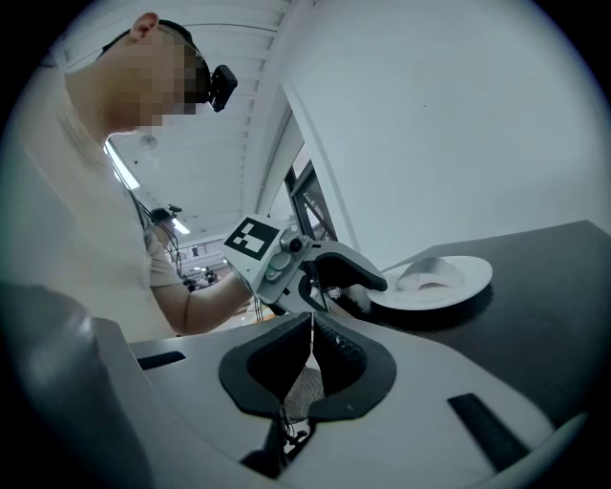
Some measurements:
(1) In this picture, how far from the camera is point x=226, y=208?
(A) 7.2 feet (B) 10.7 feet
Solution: (B)
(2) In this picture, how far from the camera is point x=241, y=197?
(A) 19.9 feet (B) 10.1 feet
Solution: (B)
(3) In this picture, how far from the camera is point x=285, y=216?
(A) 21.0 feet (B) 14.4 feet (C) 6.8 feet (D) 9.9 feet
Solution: (C)
